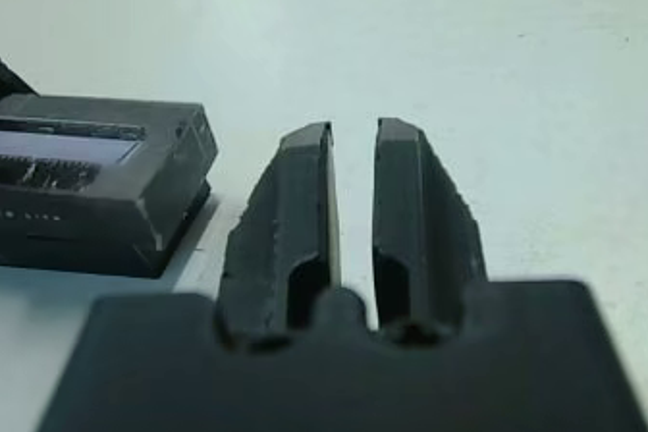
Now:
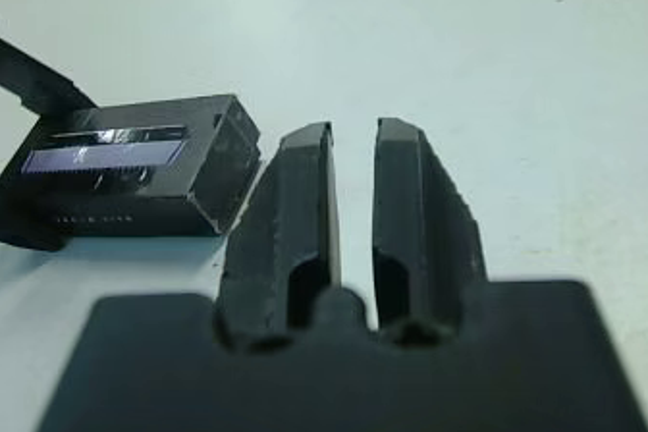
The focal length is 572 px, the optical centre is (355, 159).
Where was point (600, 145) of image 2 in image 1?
[557, 189]
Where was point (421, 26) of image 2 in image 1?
[387, 54]
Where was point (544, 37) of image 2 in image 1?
[508, 72]
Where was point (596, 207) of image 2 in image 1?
[549, 256]
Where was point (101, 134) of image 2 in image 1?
moved
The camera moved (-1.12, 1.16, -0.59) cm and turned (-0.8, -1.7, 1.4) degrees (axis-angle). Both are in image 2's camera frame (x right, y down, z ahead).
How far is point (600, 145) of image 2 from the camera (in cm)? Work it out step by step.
In image 1: (557, 189)
Lens distortion: small
With the camera's turn undone = (557, 189) rotated by (0.8, 1.7, -1.4) degrees = (577, 176)
Disparity in y = 176 - 145 = 31 px
Pixels from centre = 176 - 159 = 17 px
Depth = (focal length * move down - pixels from centre * move ahead) / disparity = (572 * 1.16 - 17 * (-0.59)) / 31 = (663.52 - (-10.03)) / 31 = 673.55 / 31 = 21.7 cm
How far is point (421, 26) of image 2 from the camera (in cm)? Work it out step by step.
In image 1: (387, 54)
Lens distortion: small
With the camera's turn undone = (387, 54) rotated by (0.8, 1.7, -1.4) degrees = (401, 45)
Disparity in x = 401 - 421 = -20 px
Pixels from centre = 401 - 355 = 46 px
Depth = (focal length * move right - pixels from centre * move ahead) / disparity = (572 * (-1.12) - 46 * (-0.59)) / (-20) = (-640.64 - (-27.14)) / (-20) = -613.5 / (-20) = 30.7 cm
